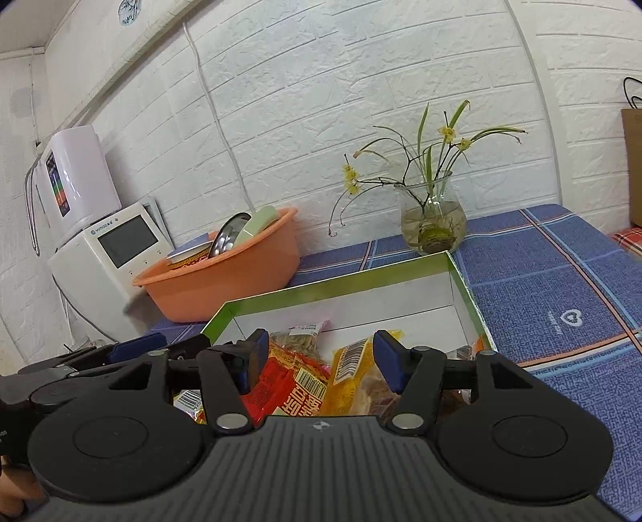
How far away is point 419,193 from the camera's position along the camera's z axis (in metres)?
0.443

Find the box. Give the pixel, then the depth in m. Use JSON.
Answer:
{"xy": [345, 283], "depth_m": 0.332}

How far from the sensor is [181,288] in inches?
18.31

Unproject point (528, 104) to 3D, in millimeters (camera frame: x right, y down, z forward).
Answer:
(392, -297, 411)

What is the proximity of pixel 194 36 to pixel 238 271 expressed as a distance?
584 mm

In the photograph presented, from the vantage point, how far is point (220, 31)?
0.502 m

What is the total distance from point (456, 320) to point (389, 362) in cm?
22.4

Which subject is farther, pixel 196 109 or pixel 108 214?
pixel 108 214

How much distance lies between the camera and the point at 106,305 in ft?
2.104

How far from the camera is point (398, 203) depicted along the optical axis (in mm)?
579

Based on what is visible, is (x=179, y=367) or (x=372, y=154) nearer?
(x=179, y=367)

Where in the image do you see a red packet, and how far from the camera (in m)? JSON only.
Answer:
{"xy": [289, 386], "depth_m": 0.225}

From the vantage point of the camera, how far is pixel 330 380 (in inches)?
8.94

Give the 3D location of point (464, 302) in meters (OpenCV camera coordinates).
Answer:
(0.124, 0.036, 0.238)

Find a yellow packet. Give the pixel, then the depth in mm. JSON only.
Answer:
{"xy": [349, 374], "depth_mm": 215}

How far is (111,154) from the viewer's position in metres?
0.729

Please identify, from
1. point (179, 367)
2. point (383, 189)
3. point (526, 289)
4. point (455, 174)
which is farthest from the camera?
point (383, 189)

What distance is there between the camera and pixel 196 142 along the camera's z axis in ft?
2.107

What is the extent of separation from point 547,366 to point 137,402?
0.276 metres

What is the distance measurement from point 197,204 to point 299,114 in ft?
1.162
